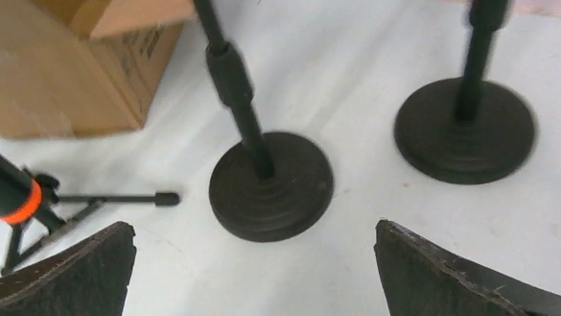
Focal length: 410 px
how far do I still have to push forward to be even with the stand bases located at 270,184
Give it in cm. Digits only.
13.9
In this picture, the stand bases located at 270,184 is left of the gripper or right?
right
